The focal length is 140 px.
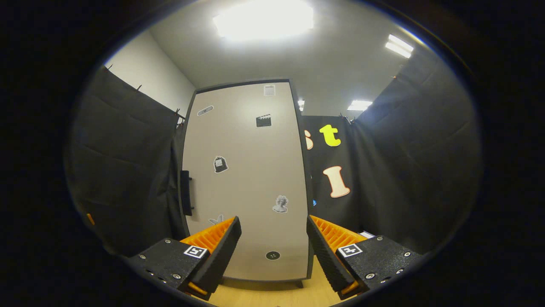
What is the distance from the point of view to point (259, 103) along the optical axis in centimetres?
42.2

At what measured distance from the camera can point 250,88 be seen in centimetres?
44.7

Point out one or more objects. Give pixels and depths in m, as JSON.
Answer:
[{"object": "closed cabinet door", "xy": [246, 179], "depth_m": 0.362}]

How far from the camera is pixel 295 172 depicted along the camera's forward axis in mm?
363

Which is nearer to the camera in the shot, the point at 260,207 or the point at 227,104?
the point at 260,207

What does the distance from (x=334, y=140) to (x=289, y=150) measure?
1178mm

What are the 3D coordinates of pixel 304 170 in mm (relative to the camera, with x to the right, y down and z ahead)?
(87, 44, 363)

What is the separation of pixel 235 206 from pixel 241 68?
2.356 meters

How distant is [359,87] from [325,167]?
2359 millimetres

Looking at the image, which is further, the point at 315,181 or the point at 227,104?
the point at 315,181

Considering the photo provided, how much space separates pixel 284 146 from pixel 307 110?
3.333 metres

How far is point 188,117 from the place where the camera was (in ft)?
1.389

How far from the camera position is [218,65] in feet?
5.336

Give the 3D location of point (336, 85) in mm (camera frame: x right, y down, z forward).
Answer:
(1275, -1600, 2158)

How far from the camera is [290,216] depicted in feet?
1.107

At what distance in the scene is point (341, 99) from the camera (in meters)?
2.645

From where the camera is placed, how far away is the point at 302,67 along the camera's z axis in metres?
1.763

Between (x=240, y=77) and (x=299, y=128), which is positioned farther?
(x=240, y=77)
